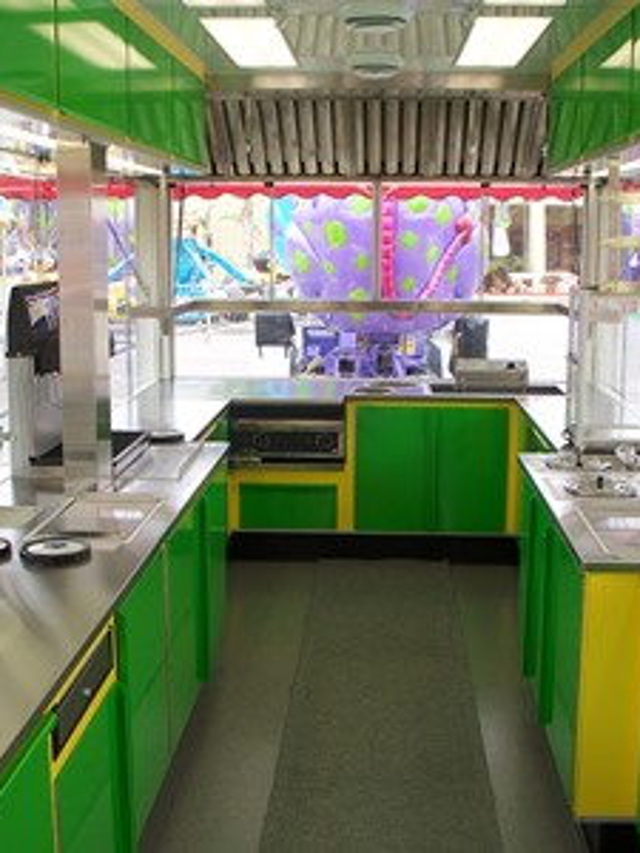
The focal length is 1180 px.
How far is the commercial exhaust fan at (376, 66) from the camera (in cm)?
515.7
